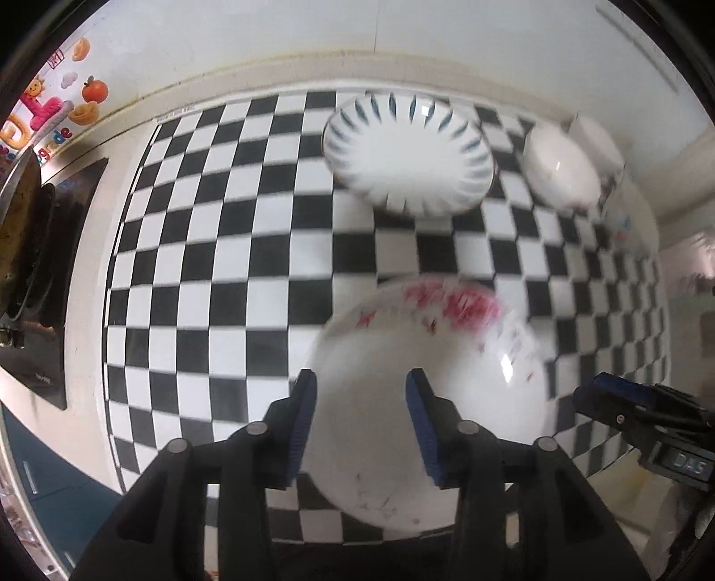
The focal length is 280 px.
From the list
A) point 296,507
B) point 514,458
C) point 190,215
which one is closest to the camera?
point 514,458

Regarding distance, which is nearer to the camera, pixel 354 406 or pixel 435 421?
pixel 435 421

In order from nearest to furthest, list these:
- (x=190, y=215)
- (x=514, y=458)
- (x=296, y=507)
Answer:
(x=514, y=458)
(x=296, y=507)
(x=190, y=215)

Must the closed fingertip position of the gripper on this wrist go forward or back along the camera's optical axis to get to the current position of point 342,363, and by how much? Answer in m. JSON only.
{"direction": "forward", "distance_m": 0.070}

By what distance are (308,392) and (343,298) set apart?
0.119 metres

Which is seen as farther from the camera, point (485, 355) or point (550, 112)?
point (550, 112)

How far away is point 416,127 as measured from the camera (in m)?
0.252

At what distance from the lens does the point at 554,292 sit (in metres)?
0.232

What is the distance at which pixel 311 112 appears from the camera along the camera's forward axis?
248 mm

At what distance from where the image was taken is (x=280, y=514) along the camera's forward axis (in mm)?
181

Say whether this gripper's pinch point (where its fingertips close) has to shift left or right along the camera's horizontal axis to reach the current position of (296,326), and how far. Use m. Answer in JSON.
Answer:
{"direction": "left", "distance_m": 0.050}

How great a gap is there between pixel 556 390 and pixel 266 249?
0.311 metres

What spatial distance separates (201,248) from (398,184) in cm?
19.2

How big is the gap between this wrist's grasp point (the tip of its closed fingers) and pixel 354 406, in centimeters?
7.8

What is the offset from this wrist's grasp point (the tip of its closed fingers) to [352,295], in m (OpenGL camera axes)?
(-0.006, 0.042, -0.086)

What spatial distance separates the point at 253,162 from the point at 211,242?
0.301 ft

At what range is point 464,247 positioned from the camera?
23.2 centimetres

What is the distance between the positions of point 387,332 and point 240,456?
152mm

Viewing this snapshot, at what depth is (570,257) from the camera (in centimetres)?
24.1

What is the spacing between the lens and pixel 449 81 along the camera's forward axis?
0.792 feet

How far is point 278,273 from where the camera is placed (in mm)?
216

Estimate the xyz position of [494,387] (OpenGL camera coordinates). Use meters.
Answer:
(0.114, -0.070, -0.203)

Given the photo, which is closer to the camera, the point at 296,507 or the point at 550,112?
the point at 296,507

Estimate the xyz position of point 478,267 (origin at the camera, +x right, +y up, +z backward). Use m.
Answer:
(0.107, 0.034, -0.230)

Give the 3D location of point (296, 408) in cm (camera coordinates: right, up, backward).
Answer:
(-2.3, -3.8, -9.2)

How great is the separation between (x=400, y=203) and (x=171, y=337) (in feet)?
0.789

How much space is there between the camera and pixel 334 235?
8.86 inches
